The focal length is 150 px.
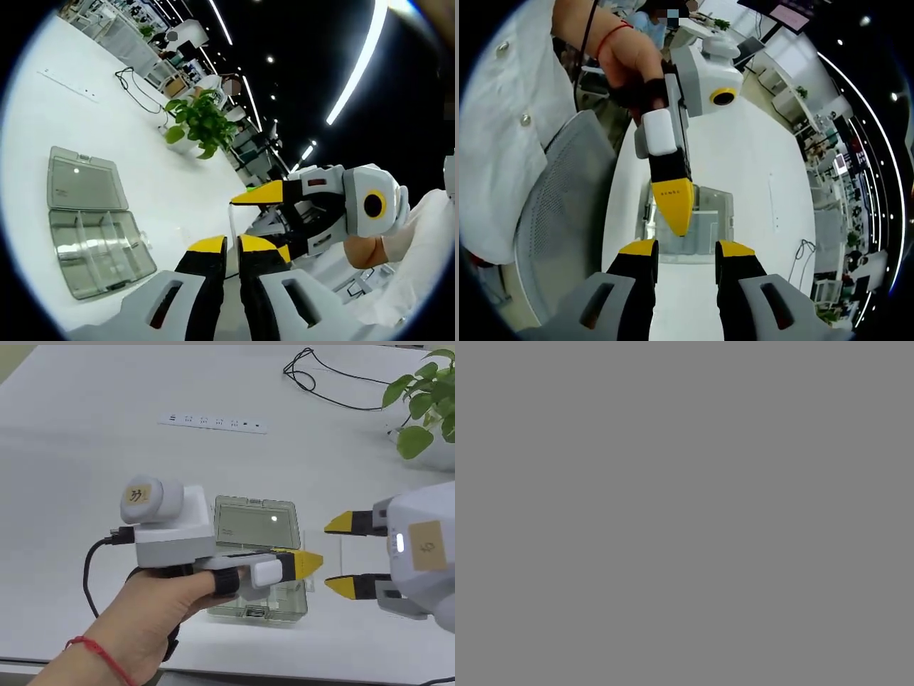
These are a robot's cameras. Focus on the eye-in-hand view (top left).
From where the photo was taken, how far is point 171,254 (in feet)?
0.931

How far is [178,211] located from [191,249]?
1.211ft

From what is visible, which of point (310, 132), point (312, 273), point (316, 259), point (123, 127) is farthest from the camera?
point (310, 132)

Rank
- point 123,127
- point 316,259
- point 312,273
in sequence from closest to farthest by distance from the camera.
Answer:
point 123,127, point 312,273, point 316,259

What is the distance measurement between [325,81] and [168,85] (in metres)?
4.242

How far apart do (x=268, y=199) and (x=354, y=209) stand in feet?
0.329

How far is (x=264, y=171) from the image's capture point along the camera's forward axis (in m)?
5.373

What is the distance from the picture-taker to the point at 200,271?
6.1 cm

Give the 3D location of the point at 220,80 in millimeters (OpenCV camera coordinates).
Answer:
(-113, -1004, 1472)

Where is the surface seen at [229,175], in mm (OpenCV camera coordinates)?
(-7, 56, 1388)

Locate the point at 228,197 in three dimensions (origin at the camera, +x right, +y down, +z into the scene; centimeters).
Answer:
(-1.4, 17.6, 95.6)

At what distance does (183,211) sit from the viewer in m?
0.444

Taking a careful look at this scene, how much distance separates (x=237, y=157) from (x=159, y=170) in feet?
5.630

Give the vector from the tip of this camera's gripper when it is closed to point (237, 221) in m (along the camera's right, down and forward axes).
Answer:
(0.036, 0.234, 0.699)

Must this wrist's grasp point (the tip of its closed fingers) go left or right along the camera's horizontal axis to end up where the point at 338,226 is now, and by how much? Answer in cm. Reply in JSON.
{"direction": "right", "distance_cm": 11.7}

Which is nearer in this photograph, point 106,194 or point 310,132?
point 106,194

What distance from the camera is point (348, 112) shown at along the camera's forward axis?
210.0 cm

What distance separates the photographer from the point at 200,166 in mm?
845

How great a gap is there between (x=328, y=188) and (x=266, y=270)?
0.119 m

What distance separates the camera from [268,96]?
177.57 inches

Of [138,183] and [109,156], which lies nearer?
[109,156]

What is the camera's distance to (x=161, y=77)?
2.275m

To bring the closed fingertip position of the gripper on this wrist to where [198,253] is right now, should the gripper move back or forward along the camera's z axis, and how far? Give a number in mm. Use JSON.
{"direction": "back", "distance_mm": 37}

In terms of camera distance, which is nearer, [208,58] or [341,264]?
[341,264]

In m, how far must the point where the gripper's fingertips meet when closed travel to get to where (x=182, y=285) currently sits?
0.073

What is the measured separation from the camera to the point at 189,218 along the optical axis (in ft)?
1.462

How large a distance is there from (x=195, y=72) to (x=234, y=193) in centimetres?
530.6
